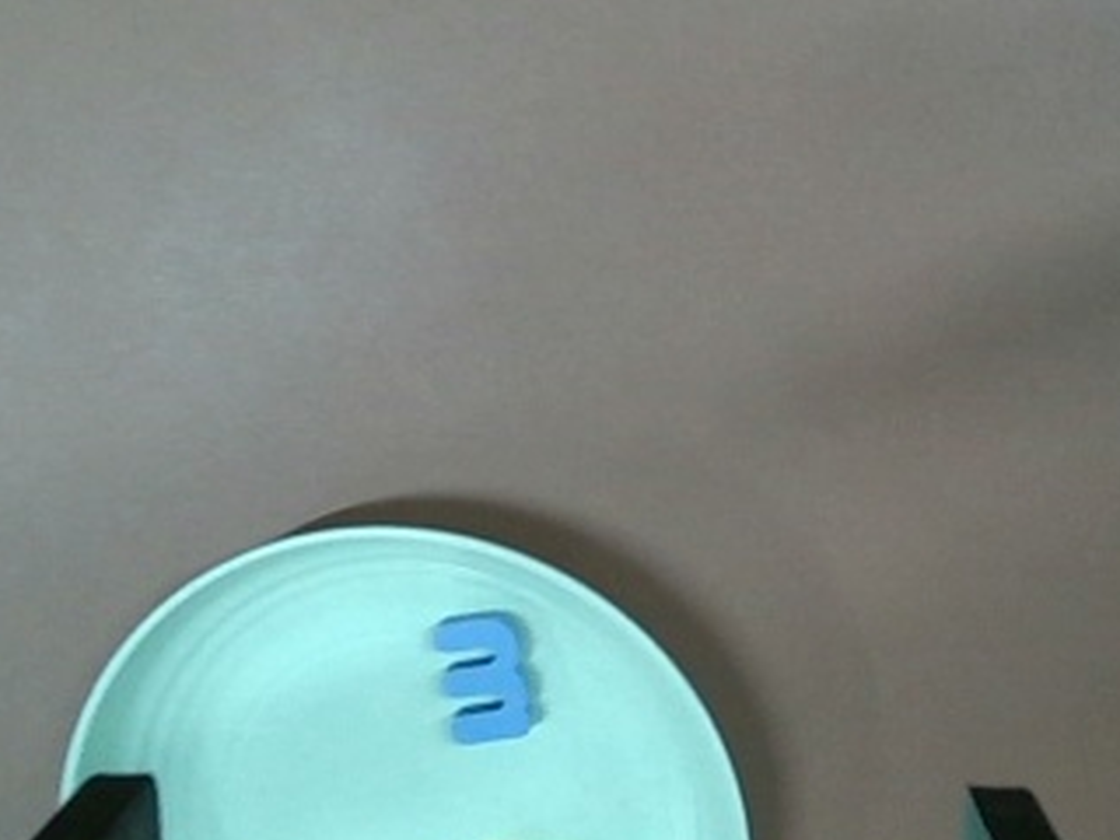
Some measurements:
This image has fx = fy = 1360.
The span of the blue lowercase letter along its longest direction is 3.8 centimetres.
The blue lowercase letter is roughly 2.7 centimetres across.
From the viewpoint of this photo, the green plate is 40.4 centimetres away.
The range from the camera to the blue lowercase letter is 39.2 centimetres.
